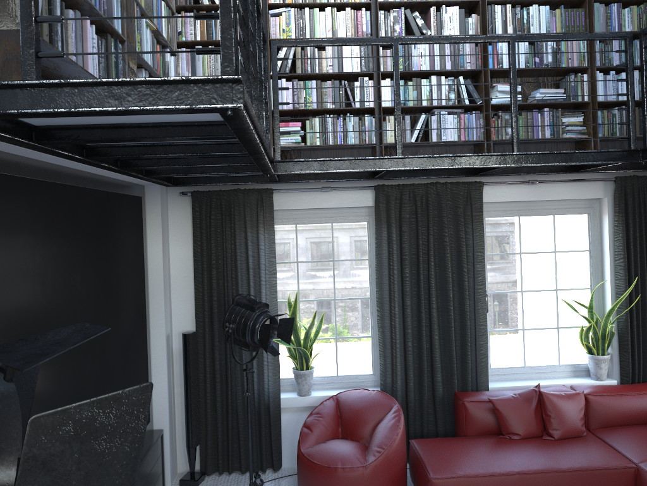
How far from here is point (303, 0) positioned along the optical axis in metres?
4.56

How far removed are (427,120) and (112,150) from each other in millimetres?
2724

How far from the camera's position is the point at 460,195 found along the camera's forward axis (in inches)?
188

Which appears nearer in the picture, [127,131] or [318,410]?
[127,131]

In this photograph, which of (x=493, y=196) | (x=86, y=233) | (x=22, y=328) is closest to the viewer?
(x=22, y=328)

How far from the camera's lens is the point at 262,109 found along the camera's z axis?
328cm

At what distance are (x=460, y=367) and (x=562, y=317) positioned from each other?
1.10 metres

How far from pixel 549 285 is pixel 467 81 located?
198 cm

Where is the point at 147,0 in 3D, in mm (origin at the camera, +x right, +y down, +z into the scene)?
(-1007, -1255, 3205)

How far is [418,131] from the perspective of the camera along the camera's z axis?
181 inches

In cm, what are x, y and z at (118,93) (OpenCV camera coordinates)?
(-60, -37, 164)

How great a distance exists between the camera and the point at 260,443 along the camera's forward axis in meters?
4.68

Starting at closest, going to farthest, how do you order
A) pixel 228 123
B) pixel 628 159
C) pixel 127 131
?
pixel 228 123, pixel 127 131, pixel 628 159

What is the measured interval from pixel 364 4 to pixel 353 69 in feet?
1.81

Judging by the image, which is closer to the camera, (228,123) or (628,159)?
(228,123)

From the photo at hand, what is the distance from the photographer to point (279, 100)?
14.9ft

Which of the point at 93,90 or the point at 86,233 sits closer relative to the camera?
the point at 93,90

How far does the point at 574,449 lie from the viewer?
4.05m

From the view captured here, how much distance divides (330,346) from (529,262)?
195 centimetres

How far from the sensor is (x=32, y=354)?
2.06 feet

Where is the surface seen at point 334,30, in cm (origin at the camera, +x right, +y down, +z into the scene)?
(9, -155, 457)

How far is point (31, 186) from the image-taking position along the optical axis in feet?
8.44

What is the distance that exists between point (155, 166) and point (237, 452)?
8.79 ft
